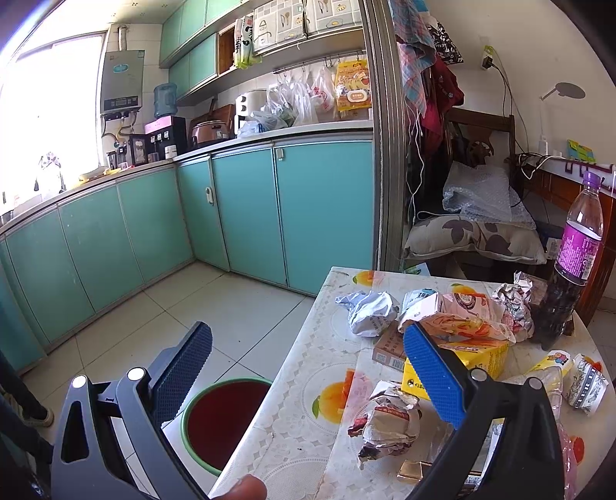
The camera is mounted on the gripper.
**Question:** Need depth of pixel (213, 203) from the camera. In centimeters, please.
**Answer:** 117.9 cm

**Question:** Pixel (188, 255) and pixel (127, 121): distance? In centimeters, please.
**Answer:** 121.9 cm

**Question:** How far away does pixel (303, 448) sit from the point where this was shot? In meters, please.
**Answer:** 0.160 m

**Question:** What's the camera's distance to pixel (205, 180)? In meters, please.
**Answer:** 1.147 m

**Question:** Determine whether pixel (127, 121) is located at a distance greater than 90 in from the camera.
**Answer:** no

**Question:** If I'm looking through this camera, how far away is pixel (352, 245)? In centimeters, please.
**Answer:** 87.2 cm

